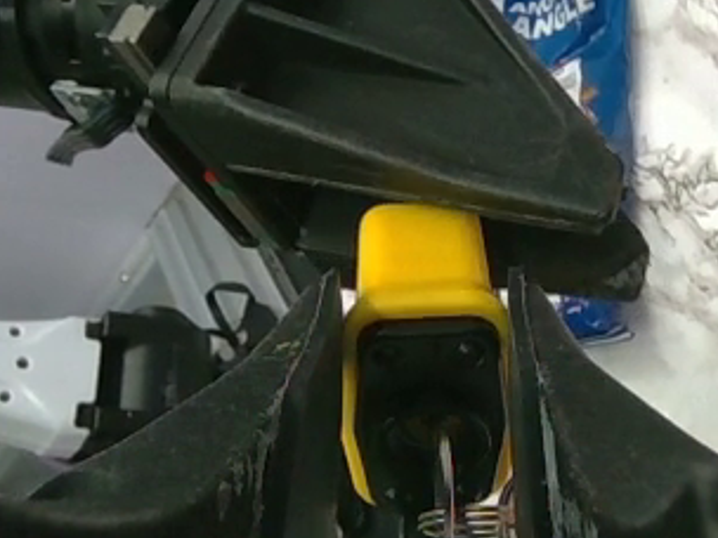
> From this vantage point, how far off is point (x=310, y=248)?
20.4 cm.
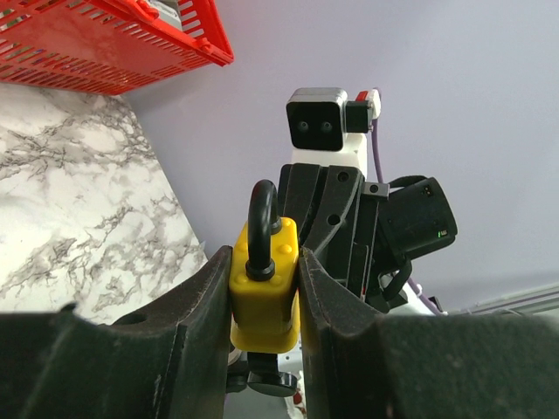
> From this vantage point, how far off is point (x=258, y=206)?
11.3 cm.
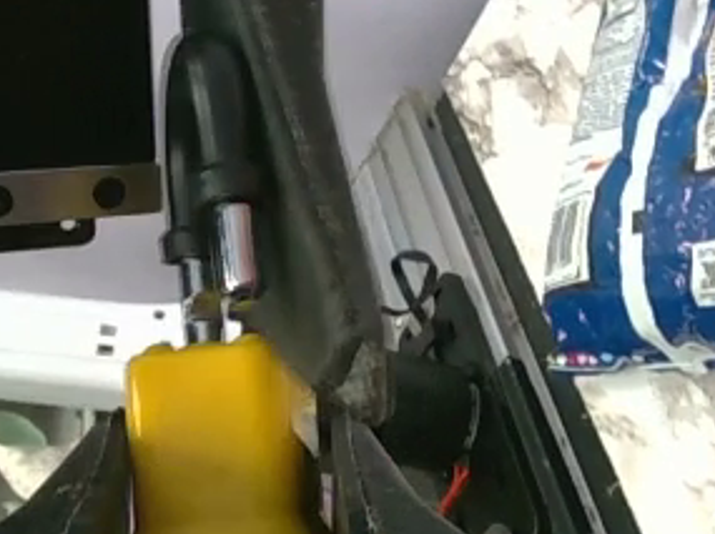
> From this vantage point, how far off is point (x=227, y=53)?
13.5 cm.
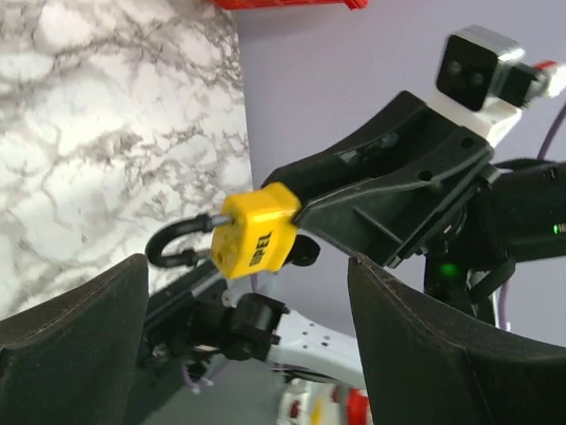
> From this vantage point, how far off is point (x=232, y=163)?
74.7 cm.
